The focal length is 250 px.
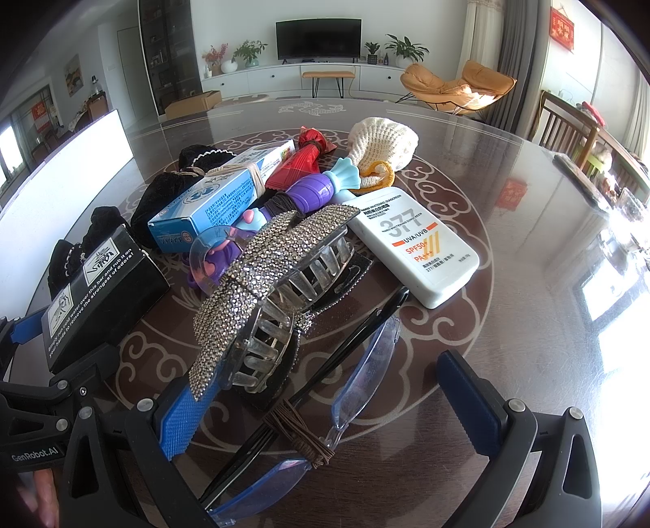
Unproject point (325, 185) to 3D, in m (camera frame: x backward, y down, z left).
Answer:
(-0.149, -0.059, 0.001)

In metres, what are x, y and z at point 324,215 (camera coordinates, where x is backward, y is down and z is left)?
(-0.093, -0.024, 0.001)

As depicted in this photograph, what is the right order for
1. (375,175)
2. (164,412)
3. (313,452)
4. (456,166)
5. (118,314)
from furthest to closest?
(456,166)
(375,175)
(118,314)
(313,452)
(164,412)

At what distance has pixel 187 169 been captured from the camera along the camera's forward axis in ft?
0.53

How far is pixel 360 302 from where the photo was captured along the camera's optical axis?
0.13 metres

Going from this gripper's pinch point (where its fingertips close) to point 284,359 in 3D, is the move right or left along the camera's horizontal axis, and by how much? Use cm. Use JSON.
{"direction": "left", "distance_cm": 1.9}

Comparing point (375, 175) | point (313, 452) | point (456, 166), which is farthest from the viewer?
point (456, 166)

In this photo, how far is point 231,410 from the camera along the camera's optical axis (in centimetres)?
9.9

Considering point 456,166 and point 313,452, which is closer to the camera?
point 313,452

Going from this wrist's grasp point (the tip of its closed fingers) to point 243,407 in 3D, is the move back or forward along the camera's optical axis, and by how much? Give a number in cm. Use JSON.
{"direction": "back", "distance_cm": 2.9}

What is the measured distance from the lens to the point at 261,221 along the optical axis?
0.453 feet

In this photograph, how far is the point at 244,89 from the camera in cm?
203.3

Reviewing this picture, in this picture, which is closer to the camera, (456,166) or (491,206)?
(491,206)

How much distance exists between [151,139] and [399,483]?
0.59 m

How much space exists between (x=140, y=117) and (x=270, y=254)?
4050 millimetres

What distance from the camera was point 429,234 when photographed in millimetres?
141

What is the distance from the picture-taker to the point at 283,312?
0.10 metres

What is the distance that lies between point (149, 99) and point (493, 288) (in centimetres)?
391.3

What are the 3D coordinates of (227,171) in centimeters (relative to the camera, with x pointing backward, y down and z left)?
(-14.3, -7.0, 6.5)

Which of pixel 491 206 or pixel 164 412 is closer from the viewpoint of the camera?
pixel 164 412

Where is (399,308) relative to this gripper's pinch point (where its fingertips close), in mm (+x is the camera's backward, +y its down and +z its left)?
(-1, -21, -38)

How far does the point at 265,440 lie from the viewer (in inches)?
3.56

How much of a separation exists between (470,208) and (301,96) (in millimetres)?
2679

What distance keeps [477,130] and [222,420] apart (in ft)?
1.69

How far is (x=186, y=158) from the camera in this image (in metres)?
0.17

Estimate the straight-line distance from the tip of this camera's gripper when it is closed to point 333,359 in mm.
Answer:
18

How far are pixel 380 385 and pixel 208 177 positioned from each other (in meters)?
0.16
